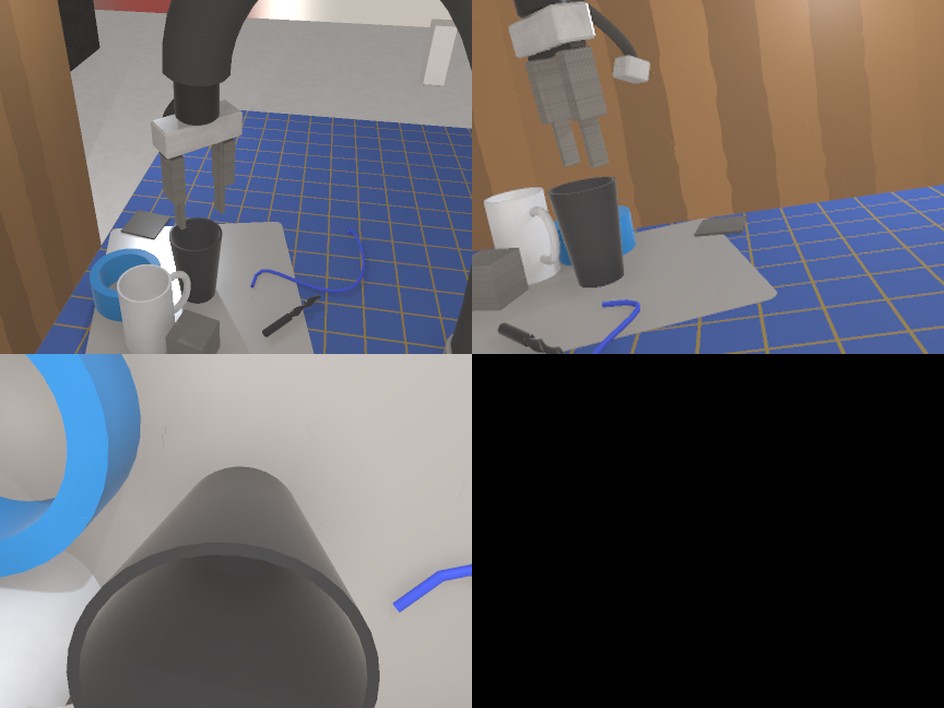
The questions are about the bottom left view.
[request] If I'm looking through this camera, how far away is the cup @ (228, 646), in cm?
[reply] 19.0
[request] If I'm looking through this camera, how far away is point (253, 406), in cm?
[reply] 20.9
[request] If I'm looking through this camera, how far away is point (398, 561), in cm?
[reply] 23.1
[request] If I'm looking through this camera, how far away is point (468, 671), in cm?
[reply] 25.1
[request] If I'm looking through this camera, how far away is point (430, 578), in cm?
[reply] 23.0
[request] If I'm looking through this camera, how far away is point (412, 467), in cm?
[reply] 21.5
